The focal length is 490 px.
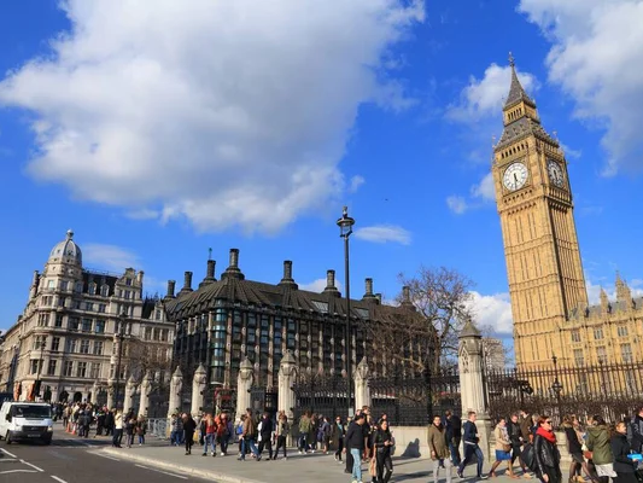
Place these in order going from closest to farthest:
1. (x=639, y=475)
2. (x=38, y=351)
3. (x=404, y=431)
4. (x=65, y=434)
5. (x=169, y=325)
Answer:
1. (x=639, y=475)
2. (x=404, y=431)
3. (x=65, y=434)
4. (x=38, y=351)
5. (x=169, y=325)

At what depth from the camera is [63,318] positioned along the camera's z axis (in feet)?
225

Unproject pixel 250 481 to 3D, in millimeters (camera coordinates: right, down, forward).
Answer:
(-1696, 5694, 11666)

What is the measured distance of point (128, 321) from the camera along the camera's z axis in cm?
7415

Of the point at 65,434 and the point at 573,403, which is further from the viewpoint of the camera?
the point at 65,434

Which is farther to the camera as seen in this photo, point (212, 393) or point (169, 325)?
point (169, 325)

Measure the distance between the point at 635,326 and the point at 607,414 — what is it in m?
61.5

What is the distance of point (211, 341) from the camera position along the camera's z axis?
67566mm

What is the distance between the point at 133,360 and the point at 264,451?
159ft

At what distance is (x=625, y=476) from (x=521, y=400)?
500 inches

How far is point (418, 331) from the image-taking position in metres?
35.1

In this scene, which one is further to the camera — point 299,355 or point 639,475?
point 299,355

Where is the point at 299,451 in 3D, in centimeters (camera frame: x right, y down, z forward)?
(-90, 855, 2008)

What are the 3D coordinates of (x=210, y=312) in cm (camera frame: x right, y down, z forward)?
(-1575, 1004, 6950)

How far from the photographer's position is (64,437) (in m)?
26.6

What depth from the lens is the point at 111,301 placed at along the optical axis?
241 ft

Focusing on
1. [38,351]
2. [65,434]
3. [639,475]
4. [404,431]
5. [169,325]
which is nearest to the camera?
[639,475]

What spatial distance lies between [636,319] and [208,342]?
6277 centimetres

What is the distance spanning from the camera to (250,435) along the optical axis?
17005 mm

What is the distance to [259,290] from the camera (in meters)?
78.0

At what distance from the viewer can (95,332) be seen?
70.7 m

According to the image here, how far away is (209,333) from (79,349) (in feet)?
62.0

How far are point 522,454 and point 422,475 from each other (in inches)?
116
